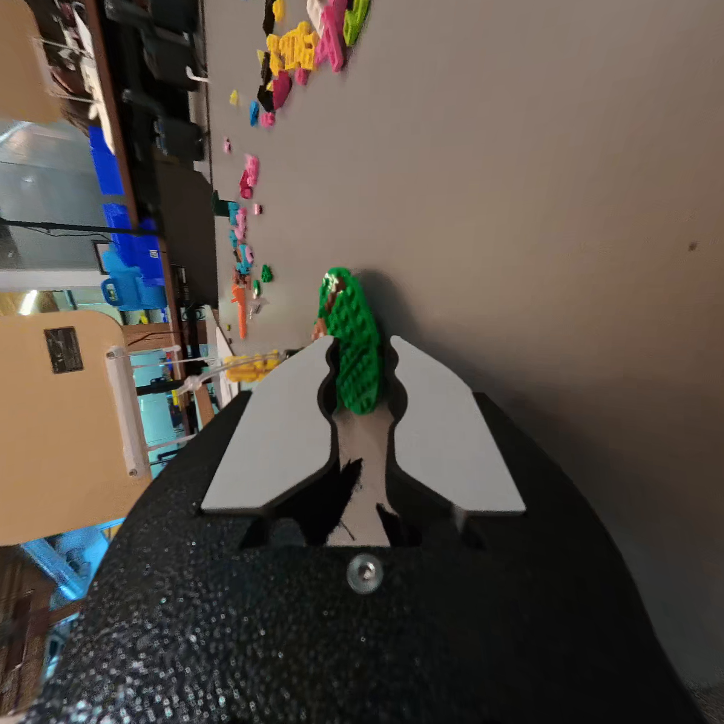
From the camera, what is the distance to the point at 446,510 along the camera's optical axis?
0.064 meters

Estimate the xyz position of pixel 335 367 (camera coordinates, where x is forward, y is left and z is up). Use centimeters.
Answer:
(12.5, 1.1, -0.2)

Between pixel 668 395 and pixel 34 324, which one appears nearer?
pixel 668 395

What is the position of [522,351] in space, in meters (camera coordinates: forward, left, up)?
(0.094, -0.050, 0.003)

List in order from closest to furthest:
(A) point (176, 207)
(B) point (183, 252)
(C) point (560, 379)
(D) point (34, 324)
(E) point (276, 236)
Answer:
(C) point (560, 379), (E) point (276, 236), (D) point (34, 324), (A) point (176, 207), (B) point (183, 252)

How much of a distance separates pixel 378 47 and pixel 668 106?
116 mm

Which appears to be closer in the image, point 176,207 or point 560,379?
point 560,379

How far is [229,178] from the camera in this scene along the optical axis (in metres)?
0.361

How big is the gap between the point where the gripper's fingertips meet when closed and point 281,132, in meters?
0.183

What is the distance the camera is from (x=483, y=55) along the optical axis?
0.299 ft

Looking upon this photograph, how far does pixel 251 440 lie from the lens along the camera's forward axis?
0.077m

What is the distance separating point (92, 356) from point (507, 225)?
609 mm

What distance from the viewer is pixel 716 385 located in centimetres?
6.2

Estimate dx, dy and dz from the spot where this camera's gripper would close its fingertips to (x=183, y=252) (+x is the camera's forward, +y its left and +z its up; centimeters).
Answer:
(44.2, 34.5, 20.2)

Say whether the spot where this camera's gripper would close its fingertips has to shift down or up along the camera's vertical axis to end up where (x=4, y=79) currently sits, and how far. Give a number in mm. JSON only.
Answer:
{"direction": "up", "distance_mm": 939}

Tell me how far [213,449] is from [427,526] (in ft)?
0.182

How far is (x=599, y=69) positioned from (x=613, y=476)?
9.8 centimetres

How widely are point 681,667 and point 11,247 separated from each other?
4499 mm

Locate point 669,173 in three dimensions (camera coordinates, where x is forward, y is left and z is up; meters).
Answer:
(0.063, -0.063, 0.039)

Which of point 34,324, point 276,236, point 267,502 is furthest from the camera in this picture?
point 34,324

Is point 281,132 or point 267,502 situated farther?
point 281,132

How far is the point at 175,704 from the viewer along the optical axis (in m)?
0.037

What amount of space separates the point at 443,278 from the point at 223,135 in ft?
1.262

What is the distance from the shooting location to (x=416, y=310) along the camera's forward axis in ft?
0.429

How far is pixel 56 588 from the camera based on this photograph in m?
4.788

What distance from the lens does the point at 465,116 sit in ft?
0.323

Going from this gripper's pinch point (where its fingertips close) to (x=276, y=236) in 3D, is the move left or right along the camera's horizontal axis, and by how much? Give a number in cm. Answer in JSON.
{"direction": "left", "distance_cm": 7.4}
